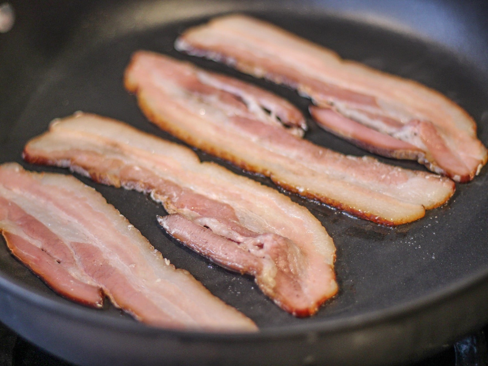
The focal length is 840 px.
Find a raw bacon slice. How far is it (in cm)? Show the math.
Location: (276, 145)
Edge pixels: (124, 78), (439, 205)
Apparent size = √((439 − 124)² + (205 − 78)²) = 340 px
True size ≈ 17.0 cm
Distance = focal length × true size ÷ apparent size = 840 × 17.0 ÷ 340 = 42.0 cm
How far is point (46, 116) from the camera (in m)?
0.453
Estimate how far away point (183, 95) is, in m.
0.453
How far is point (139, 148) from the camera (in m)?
0.423
